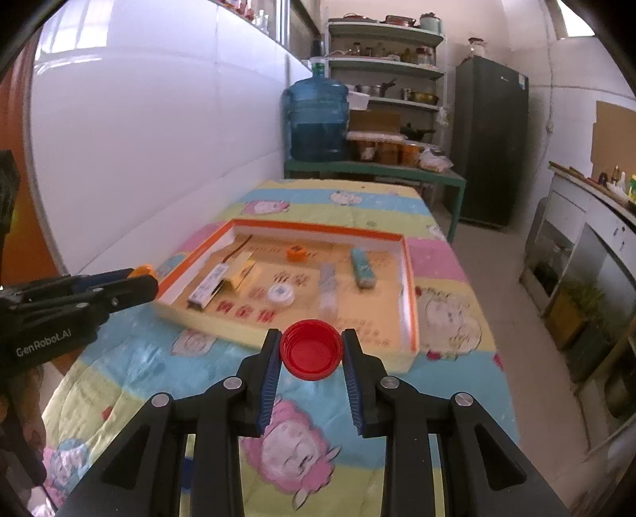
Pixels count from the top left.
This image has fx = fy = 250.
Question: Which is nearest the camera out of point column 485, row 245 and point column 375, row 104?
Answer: Point column 485, row 245

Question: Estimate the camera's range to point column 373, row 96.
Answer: Approximately 1.60 meters

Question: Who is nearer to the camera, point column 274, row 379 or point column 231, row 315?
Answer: Point column 274, row 379

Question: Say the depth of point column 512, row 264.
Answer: Approximately 1.29 meters

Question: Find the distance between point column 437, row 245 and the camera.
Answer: Approximately 0.41 meters

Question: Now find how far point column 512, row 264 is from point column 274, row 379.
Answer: Approximately 1.84 meters

